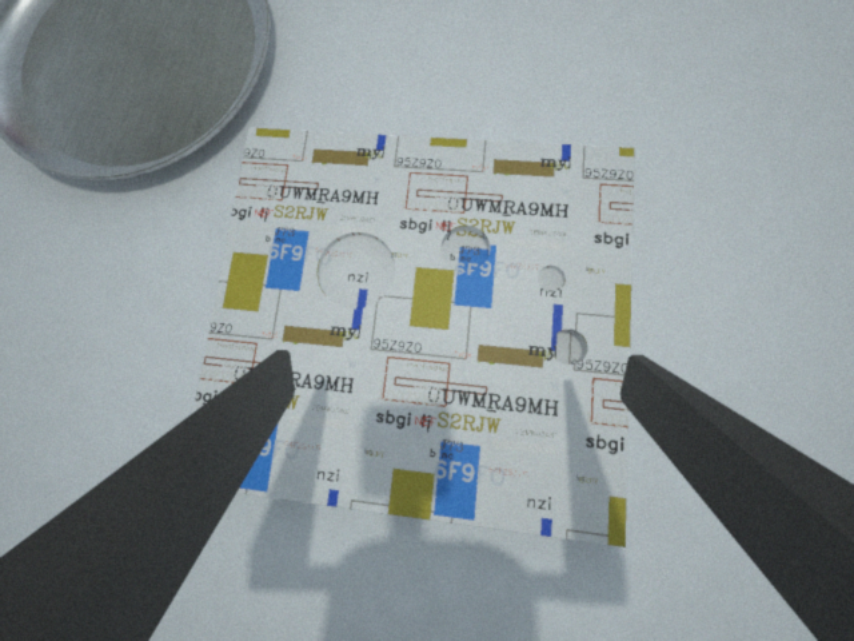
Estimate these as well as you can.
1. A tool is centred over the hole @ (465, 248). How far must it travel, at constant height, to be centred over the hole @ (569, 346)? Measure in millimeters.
69 millimeters.
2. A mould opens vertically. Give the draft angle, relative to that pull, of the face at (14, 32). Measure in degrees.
58°.
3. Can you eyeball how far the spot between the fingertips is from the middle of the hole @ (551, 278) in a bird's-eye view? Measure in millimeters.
67 millimeters.
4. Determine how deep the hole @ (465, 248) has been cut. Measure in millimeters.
7 millimeters.
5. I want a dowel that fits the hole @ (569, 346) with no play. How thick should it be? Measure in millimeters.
17 millimeters.
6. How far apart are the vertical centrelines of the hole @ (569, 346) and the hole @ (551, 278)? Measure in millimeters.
34 millimeters.
